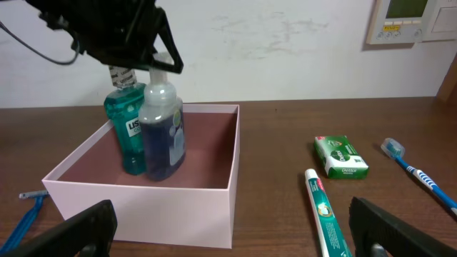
> Seen from the reverse side of a transparent slide of this photo, which side of the green Listerine bottle at 124,100 is the green packet at 345,164 on: right or left?
A) left
B) right
A
> Which way, rightward or leftward in the camera's view, must the green packet at 345,164 be slid to knock into the green Listerine bottle at 124,100?
A) rightward
B) leftward
B
